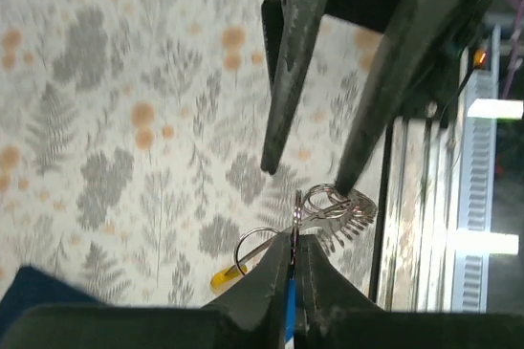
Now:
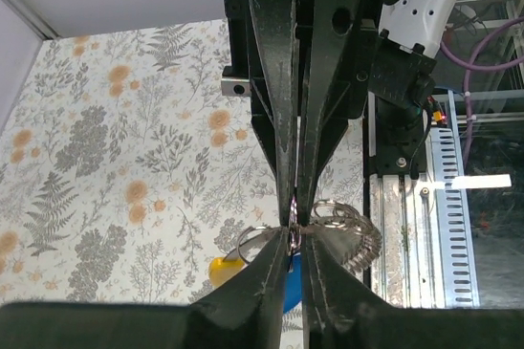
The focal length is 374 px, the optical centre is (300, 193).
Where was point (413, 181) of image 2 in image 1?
[441, 130]
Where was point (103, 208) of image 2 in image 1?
[108, 130]
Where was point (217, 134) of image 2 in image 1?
[231, 56]
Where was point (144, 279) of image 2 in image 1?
[154, 208]
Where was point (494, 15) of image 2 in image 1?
out of view
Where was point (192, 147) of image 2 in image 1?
[203, 69]
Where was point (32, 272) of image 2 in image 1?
[38, 191]
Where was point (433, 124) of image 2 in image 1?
[473, 68]
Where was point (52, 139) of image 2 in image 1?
[45, 43]
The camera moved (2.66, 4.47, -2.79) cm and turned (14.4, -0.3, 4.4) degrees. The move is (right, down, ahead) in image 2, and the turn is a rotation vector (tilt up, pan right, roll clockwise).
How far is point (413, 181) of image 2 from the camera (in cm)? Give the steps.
Match in image 1: (441, 130)
Lens distortion: small
With the camera's turn undone = (441, 130) rotated by (-14.4, 0.3, -4.4) degrees = (440, 214)
Parallax in y = 214 - 181 = 33 px
Pixels from centre = 214 - 193 = 21 px
Depth = (focal length · move down - pixels from centre · move ahead) / parallax = (374 · 4.47 - 21 · (-2.79)) / 33 = (1671.78 - (-58.59)) / 33 = 1730.37 / 33 = 52.4 cm
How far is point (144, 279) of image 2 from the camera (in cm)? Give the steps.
Match in image 1: (154, 208)
Lens distortion: small
With the camera's turn undone = (154, 208) rotated by (-14.4, 0.3, -4.4) degrees = (155, 317)
Parallax in y = 317 - 279 = 38 px
Pixels from centre = 317 - 193 = 124 px
Depth = (focal length · move down - pixels from centre · move ahead) / parallax = (374 · 4.47 - 124 · (-2.79)) / 38 = (1671.78 - (-345.96)) / 38 = 2017.74 / 38 = 53.1 cm
